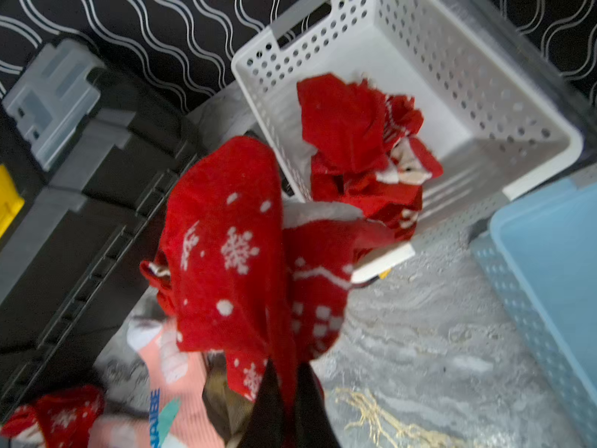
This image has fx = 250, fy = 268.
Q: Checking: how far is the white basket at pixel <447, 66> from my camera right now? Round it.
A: Roughly 0.27 metres from the viewpoint.
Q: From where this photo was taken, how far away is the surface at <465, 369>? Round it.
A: 0.26 metres, roughly.
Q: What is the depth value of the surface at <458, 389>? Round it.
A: 0.26 metres, roughly.
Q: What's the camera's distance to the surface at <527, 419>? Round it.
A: Around 0.24 metres.
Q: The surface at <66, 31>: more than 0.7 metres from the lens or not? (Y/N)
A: N
